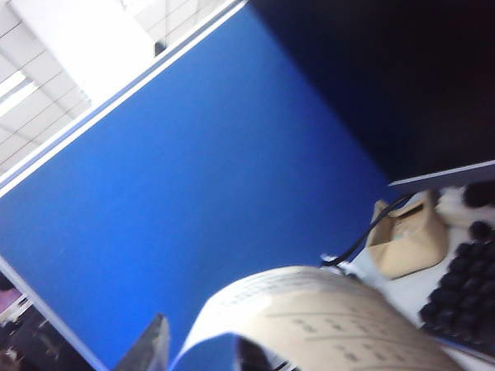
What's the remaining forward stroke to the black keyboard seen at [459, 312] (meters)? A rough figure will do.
0.16 m
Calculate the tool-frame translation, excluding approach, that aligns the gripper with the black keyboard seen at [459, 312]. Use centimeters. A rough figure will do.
Right: 20 cm and down: 20 cm
